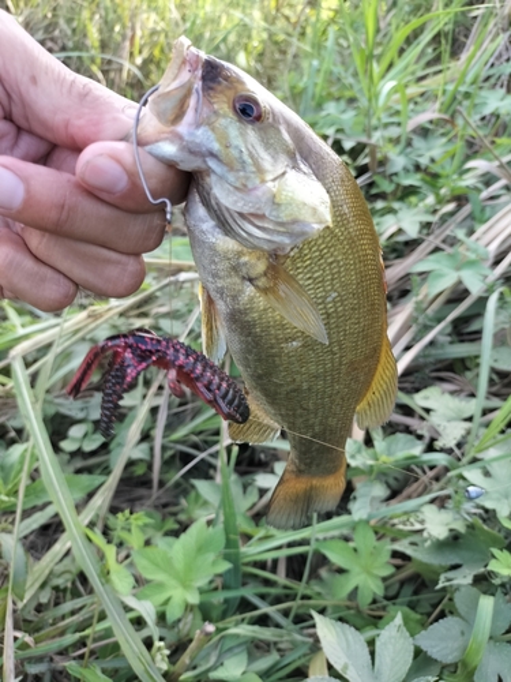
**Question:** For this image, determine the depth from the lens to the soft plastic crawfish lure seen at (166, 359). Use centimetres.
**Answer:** Roughly 38.1 centimetres.

